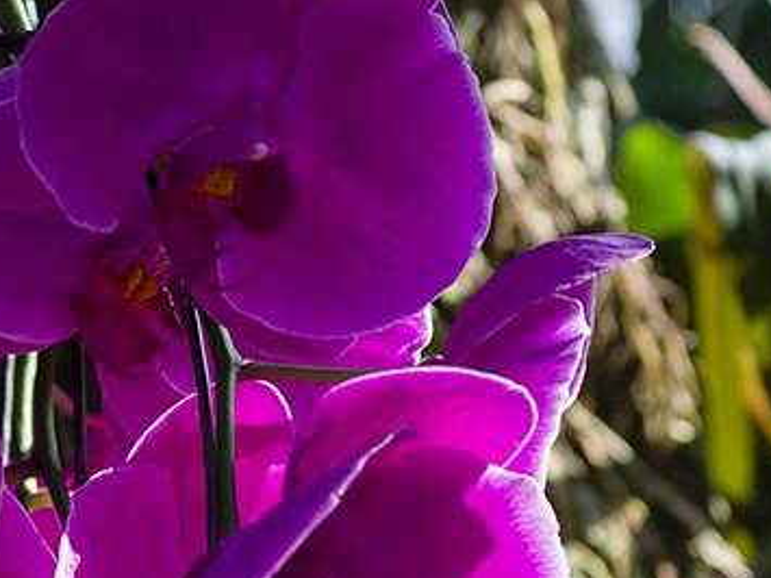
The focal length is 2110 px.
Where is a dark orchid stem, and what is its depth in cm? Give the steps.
Pixel: (205, 411)
Endpoints: (181, 283), (218, 542)
Apparent span = √((218 - 181)² + (542 - 283)²) = 262 px
True span ≈ 4.6 cm
Distance = focal length · true span / apparent span = 2110 · 4.6 / 262 = 37.0 cm
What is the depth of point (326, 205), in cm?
39.3
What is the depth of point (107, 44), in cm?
37.2
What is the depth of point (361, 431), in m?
0.371
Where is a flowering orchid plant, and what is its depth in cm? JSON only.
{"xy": [177, 570], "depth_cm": 39.0}
